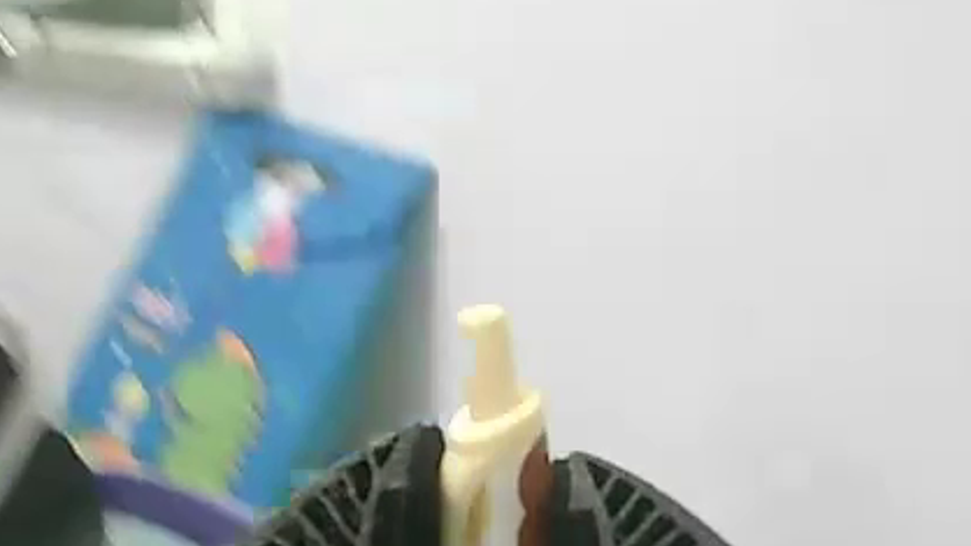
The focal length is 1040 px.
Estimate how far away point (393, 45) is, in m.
0.63
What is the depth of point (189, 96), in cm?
70.0
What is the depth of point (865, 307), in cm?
51.0
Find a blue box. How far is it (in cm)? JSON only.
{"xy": [263, 335], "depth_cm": 63.1}
